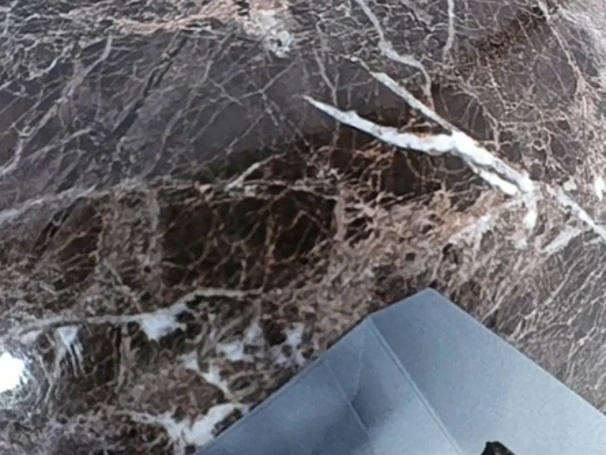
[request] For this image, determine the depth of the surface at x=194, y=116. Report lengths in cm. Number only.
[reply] 11.2
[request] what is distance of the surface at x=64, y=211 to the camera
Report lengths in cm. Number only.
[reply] 10.0
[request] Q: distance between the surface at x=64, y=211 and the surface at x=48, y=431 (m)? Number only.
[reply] 0.052
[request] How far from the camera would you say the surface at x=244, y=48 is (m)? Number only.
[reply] 0.118
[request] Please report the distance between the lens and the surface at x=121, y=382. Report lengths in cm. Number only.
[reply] 9.8
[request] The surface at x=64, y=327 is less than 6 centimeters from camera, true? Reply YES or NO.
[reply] NO.
